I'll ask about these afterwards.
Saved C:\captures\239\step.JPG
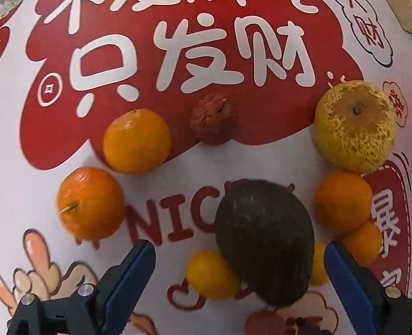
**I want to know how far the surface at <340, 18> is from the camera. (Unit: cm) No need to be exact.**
19 centimetres.

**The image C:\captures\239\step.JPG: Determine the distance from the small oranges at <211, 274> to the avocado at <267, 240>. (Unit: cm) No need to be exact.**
4 centimetres.

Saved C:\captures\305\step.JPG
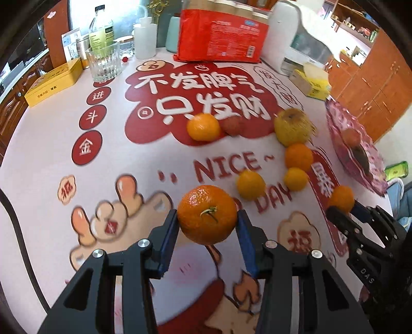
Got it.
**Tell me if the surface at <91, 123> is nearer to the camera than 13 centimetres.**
No.

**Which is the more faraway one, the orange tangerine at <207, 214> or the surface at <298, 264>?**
The orange tangerine at <207, 214>.

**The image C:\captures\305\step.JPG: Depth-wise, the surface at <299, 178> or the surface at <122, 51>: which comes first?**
The surface at <299, 178>.

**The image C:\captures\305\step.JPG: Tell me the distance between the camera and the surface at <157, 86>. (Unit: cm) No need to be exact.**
26 centimetres.

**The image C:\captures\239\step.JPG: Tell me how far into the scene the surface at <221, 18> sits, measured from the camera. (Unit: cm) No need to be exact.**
17 centimetres.

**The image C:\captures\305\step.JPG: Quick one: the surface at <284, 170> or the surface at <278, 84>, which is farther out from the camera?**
The surface at <278, 84>.

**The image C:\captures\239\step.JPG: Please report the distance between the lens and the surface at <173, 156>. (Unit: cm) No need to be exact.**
16 centimetres.

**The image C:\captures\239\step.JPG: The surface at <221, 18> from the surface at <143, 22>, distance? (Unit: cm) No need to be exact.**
7 centimetres.

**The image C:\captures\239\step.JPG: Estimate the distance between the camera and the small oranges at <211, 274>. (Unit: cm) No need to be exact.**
13 centimetres.

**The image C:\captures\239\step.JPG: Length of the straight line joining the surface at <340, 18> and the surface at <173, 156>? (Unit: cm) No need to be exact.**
24 centimetres.

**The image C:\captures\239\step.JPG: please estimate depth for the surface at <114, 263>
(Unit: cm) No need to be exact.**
15 centimetres.

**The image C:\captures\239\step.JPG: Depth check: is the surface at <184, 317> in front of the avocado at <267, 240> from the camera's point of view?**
No.

